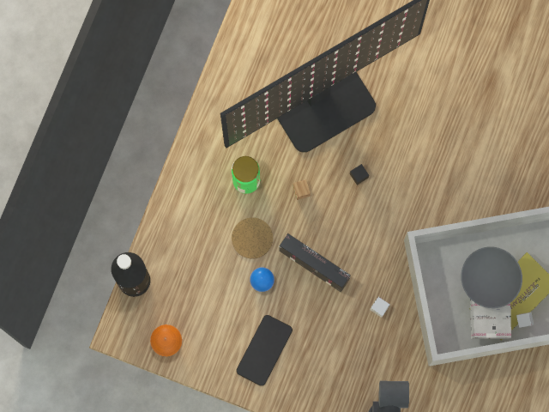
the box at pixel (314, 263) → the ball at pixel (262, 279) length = 0.13m
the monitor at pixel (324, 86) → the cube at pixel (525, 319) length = 0.71m
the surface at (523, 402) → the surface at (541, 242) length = 0.38m
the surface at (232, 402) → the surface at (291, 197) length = 0.50m
